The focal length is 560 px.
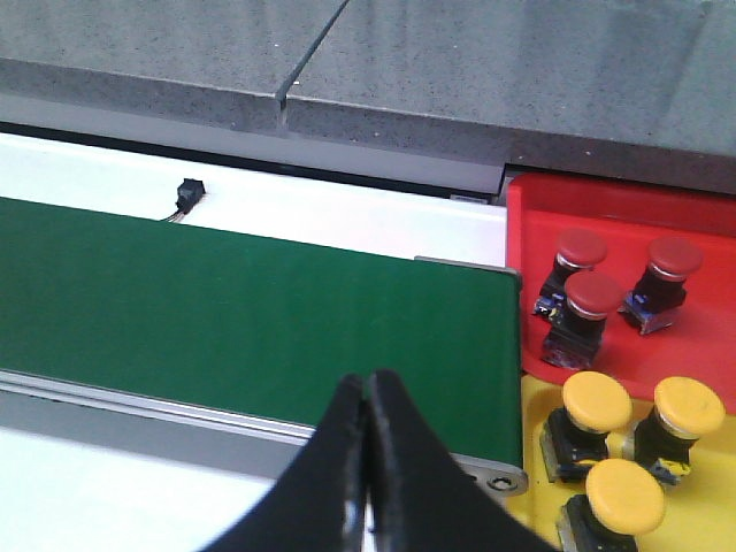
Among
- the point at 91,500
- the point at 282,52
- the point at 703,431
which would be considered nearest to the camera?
the point at 703,431

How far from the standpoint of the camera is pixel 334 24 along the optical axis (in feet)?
2.230

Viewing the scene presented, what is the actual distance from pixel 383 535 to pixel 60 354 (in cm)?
33.5

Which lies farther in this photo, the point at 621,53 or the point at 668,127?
the point at 621,53

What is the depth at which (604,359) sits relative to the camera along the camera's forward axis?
1.435 feet

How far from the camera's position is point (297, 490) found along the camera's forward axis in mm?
73

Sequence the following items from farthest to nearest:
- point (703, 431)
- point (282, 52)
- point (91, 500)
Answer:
point (282, 52), point (91, 500), point (703, 431)

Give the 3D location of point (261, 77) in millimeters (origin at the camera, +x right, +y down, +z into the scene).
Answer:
(-102, -185, 567)

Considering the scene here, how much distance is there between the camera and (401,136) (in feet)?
1.781

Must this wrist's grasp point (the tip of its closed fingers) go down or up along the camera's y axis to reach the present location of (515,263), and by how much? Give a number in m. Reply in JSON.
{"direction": "up", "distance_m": 0.031}

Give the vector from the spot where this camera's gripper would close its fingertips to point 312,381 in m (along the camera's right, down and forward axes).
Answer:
(-0.034, 0.039, 0.221)

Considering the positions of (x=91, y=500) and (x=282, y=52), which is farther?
(x=282, y=52)

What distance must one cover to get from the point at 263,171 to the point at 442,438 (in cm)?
39.5

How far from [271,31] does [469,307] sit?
0.437 m

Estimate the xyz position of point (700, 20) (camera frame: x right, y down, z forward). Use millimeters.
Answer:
(435, -313, 737)

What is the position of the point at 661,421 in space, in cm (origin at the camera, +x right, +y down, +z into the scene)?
(17.2, 9.2, 33.0)

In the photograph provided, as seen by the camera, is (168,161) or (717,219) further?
(168,161)

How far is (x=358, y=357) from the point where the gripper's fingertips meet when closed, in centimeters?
23.8

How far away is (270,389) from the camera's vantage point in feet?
1.092

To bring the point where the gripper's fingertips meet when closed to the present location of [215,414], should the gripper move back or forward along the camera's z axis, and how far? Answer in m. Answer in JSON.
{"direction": "forward", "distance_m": 0.207}

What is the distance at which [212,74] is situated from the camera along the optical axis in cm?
56.8

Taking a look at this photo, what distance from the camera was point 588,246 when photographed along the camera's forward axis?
0.420 m

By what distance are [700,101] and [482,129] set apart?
22.9 cm

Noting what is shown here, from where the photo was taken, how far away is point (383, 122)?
0.537m

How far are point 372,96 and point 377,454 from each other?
1.632 feet

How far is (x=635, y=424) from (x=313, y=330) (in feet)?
0.739

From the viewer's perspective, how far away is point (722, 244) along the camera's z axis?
0.543 meters
